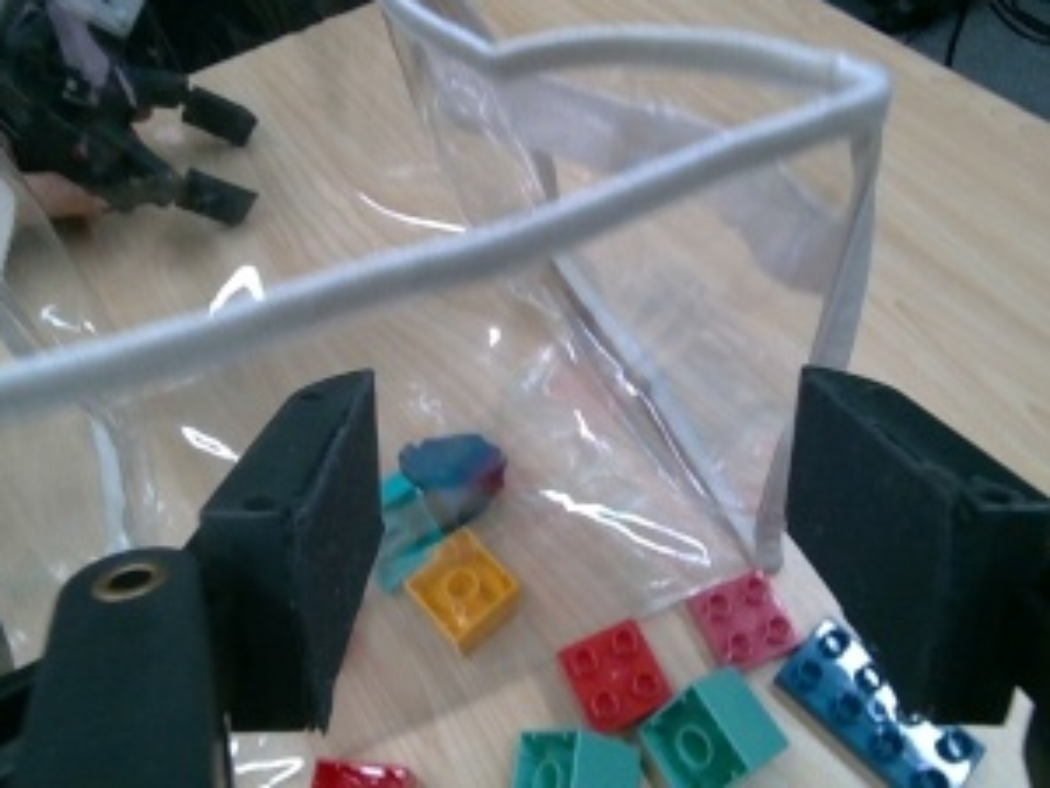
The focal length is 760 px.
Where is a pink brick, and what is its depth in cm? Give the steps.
Position in the image: (740, 618)
Endpoints: (703, 642), (778, 605)
Size in the image = √((778 - 703)² + (642 - 605)²) = 84 px
Real size ≈ 3.2 cm
Distance from the camera = focal length · real size / size in the image = 760 · 3.2 / 84 = 29.0 cm
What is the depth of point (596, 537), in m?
0.316
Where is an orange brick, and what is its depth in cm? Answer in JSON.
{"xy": [460, 586], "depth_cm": 28.6}
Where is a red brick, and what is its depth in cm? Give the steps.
Position in the image: (614, 674)
Endpoints: (574, 699), (655, 658)
Size in the image = √((655 - 574)² + (699 - 658)²) = 91 px
Real size ≈ 3.2 cm
Distance from the camera = focal length · real size / size in the image = 760 · 3.2 / 91 = 26.7 cm
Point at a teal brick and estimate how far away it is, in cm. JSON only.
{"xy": [708, 737], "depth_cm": 25.1}
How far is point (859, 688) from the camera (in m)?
0.268
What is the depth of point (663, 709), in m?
0.259
